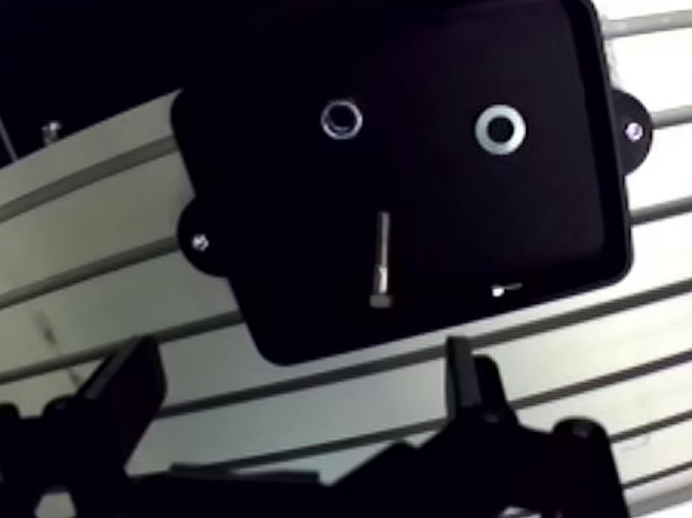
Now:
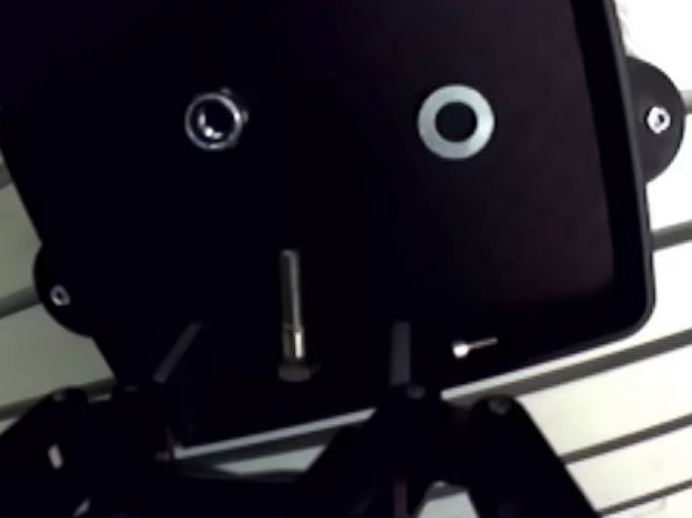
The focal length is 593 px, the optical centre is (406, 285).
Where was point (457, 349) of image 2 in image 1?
[495, 291]
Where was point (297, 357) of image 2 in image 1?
[383, 290]
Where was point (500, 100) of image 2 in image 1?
[530, 116]
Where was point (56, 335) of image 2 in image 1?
[180, 279]
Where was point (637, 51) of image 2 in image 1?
[621, 86]
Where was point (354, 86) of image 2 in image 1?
[435, 103]
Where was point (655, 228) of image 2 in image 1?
[632, 208]
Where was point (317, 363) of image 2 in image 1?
[394, 298]
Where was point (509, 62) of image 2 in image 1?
[536, 91]
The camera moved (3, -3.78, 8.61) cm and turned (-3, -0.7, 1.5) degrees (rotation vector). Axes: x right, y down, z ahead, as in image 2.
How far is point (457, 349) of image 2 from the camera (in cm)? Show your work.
Same point in image 1: (495, 291)
Lens distortion: small
With the camera's turn undone = (495, 291) rotated by (3, 0.7, -1.5) degrees = (502, 257)
Parallax in y = 257 - 349 = -92 px
Pixels from centre = 257 - 285 = -28 px
Depth = (focal length * move down - pixels from centre * move ahead) / parallax = (593 * (-3.78) - (-28) * 8.61) / (-92) = (-2241.54 - (-241.08)) / (-92) = -2000.46 / (-92) = 21.7 cm
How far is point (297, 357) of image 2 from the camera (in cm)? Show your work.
Same point in image 1: (383, 290)
Lens distortion: small
With the camera's turn undone = (383, 290) rotated by (3, 0.7, -1.5) degrees = (390, 259)
Parallax in y = 259 - 357 = -98 px
Pixels from centre = 259 - 285 = -26 px
Depth = (focal length * move down - pixels from centre * move ahead) / parallax = (593 * (-3.78) - (-26) * 8.61) / (-98) = (-2241.54 - (-223.86)) / (-98) = -2017.68 / (-98) = 20.6 cm
